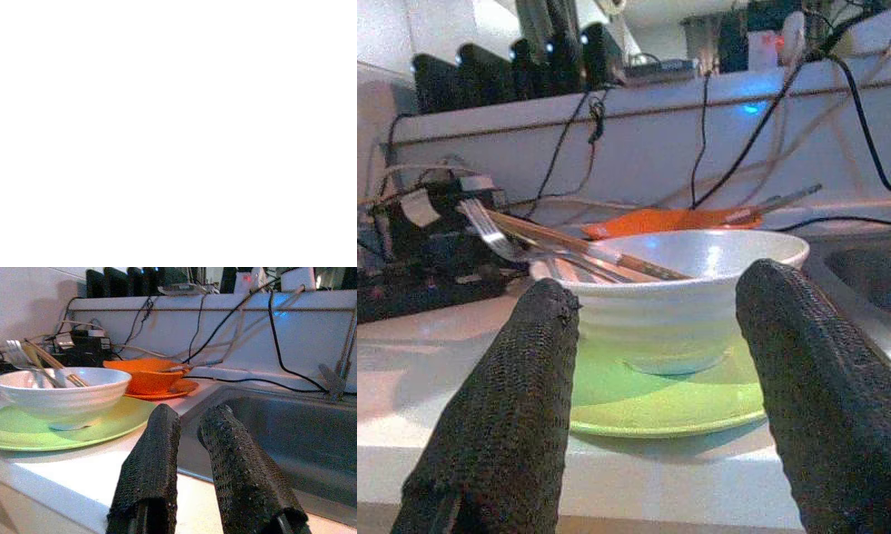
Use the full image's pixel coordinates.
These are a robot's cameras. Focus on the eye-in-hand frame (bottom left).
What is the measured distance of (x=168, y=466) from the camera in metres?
0.06

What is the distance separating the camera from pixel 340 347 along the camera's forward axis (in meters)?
0.52

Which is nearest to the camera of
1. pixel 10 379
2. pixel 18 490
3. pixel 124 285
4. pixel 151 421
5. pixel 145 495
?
pixel 145 495

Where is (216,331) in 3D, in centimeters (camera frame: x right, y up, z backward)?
(10.2, 17.6, -58.7)

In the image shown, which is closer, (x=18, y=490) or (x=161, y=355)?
(x=18, y=490)

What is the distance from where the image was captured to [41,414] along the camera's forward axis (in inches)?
10.27

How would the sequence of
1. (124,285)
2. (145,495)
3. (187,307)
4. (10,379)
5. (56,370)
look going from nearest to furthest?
(145,495) < (10,379) < (56,370) < (187,307) < (124,285)

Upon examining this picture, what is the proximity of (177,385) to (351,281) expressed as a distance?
51.9 cm

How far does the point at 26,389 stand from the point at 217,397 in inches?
15.11

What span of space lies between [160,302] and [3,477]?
1.983 feet

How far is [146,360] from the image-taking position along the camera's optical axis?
0.60 meters

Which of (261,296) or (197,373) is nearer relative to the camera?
(261,296)

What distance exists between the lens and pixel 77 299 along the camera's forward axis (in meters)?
0.84

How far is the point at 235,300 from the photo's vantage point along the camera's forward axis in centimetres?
58.7

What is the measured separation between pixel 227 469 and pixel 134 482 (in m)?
0.03

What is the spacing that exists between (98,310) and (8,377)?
23.55 inches

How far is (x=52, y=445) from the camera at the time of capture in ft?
0.84

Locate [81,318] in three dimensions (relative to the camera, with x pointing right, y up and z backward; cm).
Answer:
(-38.3, 31.4, -88.3)

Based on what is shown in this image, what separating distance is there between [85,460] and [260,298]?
0.55 metres

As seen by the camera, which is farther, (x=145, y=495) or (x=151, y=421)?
(x=151, y=421)

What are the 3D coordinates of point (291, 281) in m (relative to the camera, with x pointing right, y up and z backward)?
(0.263, 0.271, -0.513)

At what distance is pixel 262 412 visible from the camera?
0.54 metres

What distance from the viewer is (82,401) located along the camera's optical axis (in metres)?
0.26
